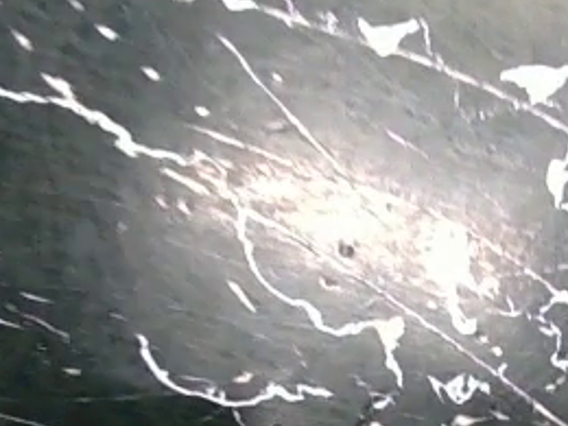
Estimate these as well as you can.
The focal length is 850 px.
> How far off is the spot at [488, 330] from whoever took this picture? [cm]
17.8 centimeters
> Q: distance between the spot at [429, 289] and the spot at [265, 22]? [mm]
61 millimeters
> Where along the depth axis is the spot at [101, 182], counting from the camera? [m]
0.161 meters
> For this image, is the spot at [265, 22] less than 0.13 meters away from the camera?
No
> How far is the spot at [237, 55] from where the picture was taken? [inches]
6.5 inches
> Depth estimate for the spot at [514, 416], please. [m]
0.180 meters
